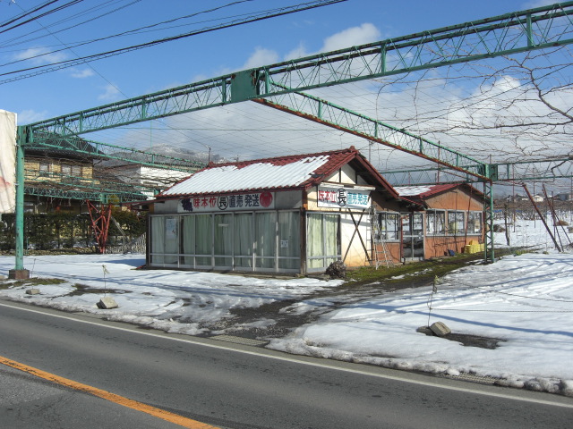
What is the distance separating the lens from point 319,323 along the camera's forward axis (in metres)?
10.8

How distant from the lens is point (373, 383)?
653 centimetres

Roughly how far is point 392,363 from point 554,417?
8.31 feet

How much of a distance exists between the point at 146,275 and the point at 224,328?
10754 millimetres

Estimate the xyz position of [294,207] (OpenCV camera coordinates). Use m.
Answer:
(0.28, -0.25, 19.22)

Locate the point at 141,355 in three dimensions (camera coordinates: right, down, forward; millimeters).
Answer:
(-2279, 2209, 8055)

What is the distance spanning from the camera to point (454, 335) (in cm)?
911

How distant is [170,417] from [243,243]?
606 inches

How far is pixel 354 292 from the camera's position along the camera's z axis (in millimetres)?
15406

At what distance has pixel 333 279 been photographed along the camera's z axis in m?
18.4

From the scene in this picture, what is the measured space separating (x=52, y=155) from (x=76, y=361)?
138 ft

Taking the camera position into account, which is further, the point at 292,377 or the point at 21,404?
the point at 292,377

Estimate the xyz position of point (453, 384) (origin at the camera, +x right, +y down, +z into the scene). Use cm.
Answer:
(209, 214, 644)

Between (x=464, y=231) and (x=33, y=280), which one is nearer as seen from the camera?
(x=33, y=280)

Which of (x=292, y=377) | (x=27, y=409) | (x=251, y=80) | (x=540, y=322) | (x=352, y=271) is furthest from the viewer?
(x=352, y=271)

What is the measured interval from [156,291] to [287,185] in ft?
20.6

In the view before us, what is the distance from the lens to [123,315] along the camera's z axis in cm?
1175

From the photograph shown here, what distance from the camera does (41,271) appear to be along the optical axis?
2252cm

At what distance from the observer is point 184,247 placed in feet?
73.7

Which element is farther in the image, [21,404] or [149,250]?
[149,250]

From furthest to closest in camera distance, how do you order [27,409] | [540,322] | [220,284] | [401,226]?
1. [401,226]
2. [220,284]
3. [540,322]
4. [27,409]

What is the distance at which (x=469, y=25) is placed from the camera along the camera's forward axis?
10211 millimetres

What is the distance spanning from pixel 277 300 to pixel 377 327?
15.2ft
